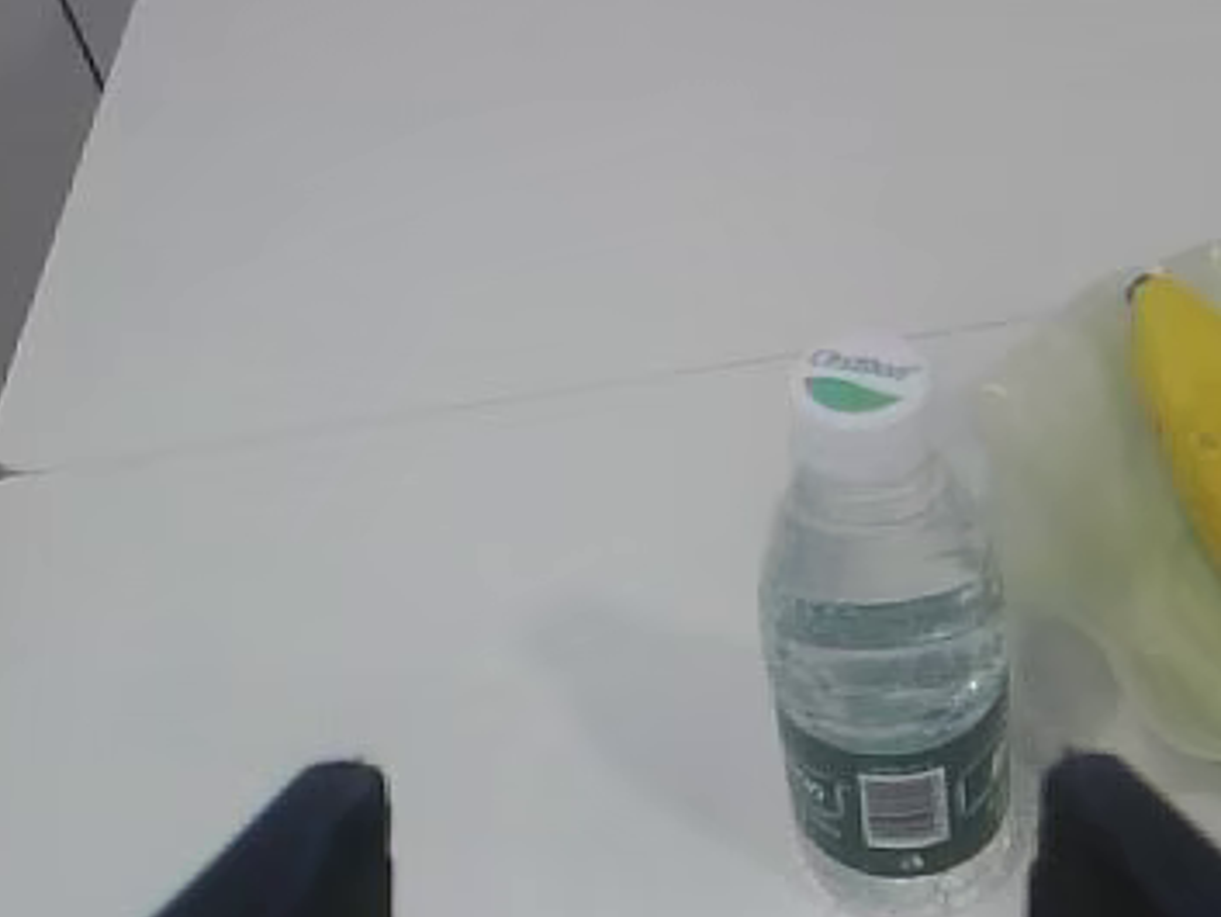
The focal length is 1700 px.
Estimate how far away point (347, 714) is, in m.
0.536
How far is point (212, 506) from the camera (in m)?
0.616
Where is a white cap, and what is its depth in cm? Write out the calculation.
Position in the image: (863, 385)
Edges: (863, 333), (863, 482)
Size in the image = 482 - 333 = 149 px
Actual size ≈ 3.1 cm
Depth = focal length * actual size / size in the image = 1700 * 3.1 / 149 = 35.4 cm
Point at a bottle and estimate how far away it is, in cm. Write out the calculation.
Position in the image: (876, 583)
Edges: (762, 637), (1000, 619)
Size in the image = sqrt((1000 - 762)^2 + (637 - 619)^2) = 239 px
Actual size ≈ 5.6 cm
Depth = focal length * actual size / size in the image = 1700 * 5.6 / 239 = 39.8 cm
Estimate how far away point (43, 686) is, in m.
0.566
